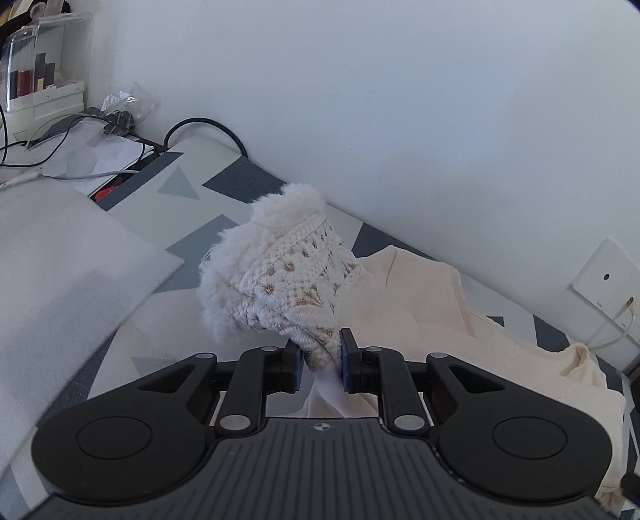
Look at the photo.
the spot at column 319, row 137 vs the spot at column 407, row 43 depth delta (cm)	9.0
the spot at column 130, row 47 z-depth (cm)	32.1
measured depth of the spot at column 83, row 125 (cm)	31.0
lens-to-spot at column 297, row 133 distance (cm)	32.7
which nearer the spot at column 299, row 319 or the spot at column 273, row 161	spot at column 299, row 319
